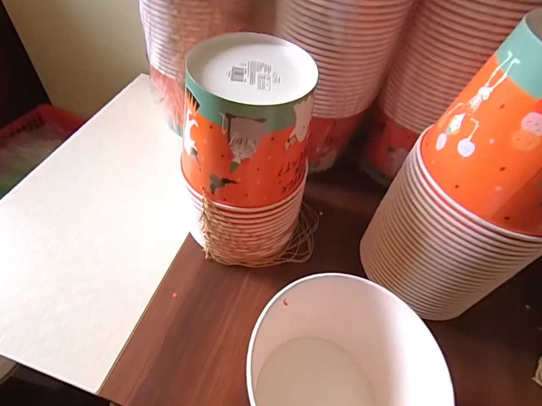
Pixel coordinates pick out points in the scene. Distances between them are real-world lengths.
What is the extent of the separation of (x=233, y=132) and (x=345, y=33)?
0.622ft

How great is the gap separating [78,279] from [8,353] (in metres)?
0.103

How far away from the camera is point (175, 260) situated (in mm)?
463

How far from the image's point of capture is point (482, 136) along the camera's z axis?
289mm

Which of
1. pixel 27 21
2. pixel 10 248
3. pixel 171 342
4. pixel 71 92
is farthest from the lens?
pixel 71 92

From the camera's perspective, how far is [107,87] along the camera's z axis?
1.174 m

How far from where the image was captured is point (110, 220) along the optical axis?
50.6 cm

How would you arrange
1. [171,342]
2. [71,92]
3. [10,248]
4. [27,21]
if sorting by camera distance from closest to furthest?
[171,342]
[10,248]
[27,21]
[71,92]

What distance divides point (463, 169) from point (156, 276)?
37.4 cm

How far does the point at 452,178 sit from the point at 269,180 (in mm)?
179

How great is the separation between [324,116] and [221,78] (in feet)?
0.620

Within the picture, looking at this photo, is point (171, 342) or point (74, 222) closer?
point (171, 342)

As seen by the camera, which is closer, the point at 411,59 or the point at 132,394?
the point at 132,394

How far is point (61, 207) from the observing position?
50.3 centimetres

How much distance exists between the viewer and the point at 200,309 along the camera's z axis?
1.405ft

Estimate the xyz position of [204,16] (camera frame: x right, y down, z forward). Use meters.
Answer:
(-0.088, -0.244, 0.439)

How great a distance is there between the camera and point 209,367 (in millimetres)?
388

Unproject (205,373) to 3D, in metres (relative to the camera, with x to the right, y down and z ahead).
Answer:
(-0.076, 0.195, 0.384)

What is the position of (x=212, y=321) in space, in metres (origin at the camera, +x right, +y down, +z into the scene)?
(-0.075, 0.149, 0.421)

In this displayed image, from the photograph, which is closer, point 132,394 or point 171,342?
point 132,394

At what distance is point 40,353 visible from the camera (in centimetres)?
37.2

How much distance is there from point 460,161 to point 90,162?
57.1cm

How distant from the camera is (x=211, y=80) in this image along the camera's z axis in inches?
13.07
